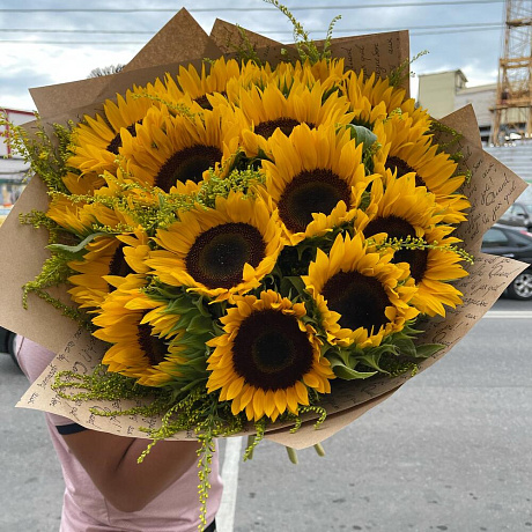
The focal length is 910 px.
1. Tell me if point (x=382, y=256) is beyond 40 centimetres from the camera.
Yep
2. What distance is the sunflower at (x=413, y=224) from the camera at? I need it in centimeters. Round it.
About 104 centimetres from the camera.
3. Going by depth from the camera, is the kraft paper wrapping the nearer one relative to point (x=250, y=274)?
Nope
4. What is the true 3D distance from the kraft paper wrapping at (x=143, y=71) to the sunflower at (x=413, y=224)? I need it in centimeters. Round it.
approx 39 centimetres
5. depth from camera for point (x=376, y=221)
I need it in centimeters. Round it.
I'd say 103 centimetres.
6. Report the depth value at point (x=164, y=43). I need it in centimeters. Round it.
It's roughly 116 centimetres from the lens.
